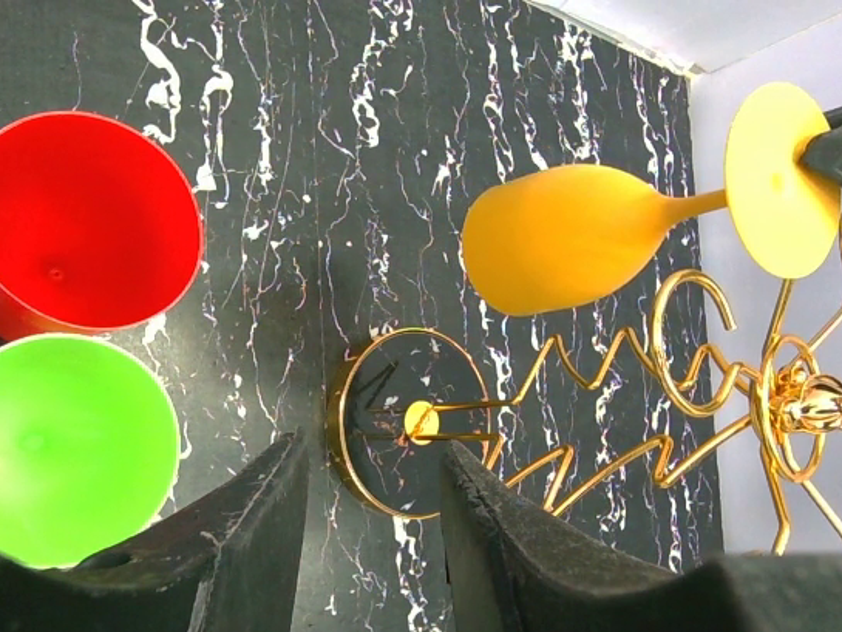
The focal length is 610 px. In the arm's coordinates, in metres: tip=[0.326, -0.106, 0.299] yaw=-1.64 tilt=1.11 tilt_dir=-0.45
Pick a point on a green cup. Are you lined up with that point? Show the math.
Green cup: at (54, 448)
Spot straight below the gripper: (109, 445)
Offset right in the picture ≈ -0.039 m
Offset up in the picture ≈ -0.002 m
Picture right, in the arm's axes = (cos(yaw), sin(yaw)) = (cos(-1.64), sin(-1.64)) = (-0.069, -0.998)
Picture up, in the arm's axes = (-sin(yaw), cos(yaw)) = (0.998, -0.069)
Move = offset right × picture right + offset up × picture up = -0.039 × (-0.069, -0.998) + (-0.002) × (0.998, -0.069) = (0.001, 0.039) m
New position = tip + move = (0.326, -0.106) + (0.001, 0.039) = (0.327, -0.067) m
Distance to move = √(0.001² + 0.039²) = 0.039 m
Lined up (within 0.02 m)? 0.039 ≥ 0.02, so no
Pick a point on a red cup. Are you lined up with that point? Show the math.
Red cup: at (85, 231)
Spot straight below the gripper: (109, 445)
Offset right in the picture ≈ -0.035 m
Offset up in the picture ≈ 0.108 m
Picture right, in the arm's axes = (cos(yaw), sin(yaw)) = (cos(-1.64), sin(-1.64)) = (-0.069, -0.998)
Picture up, in the arm's axes = (-sin(yaw), cos(yaw)) = (0.998, -0.069)
Move = offset right × picture right + offset up × picture up = -0.035 × (-0.069, -0.998) + 0.108 × (0.998, -0.069) = (0.110, 0.027) m
New position = tip + move = (0.326, -0.106) + (0.110, 0.027) = (0.436, -0.079) m
Distance to move = √(0.110² + 0.027²) = 0.113 m
Lined up (within 0.02 m)? 0.113 ≥ 0.02, so no
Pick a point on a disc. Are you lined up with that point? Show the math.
Disc: at (414, 366)
Spot straight below the gripper: (109, 445)
Offset right in the picture ≈ 0.225 m
Offset up in the picture ≈ 0.064 m
Picture right, in the arm's axes = (cos(yaw), sin(yaw)) = (cos(-1.64), sin(-1.64)) = (-0.069, -0.998)
Picture up, in the arm's axes = (-sin(yaw), cos(yaw)) = (0.998, -0.069)
Move = offset right × picture right + offset up × picture up = 0.225 × (-0.069, -0.998) + 0.064 × (0.998, -0.069) = (0.048, -0.229) m
New position = tip + move = (0.326, -0.106) + (0.048, -0.229) = (0.374, -0.335) m
Distance to move = √(0.048² + (-0.229)²) = 0.234 m
Lined up (within 0.02 m)? 0.234 ≥ 0.02, so no
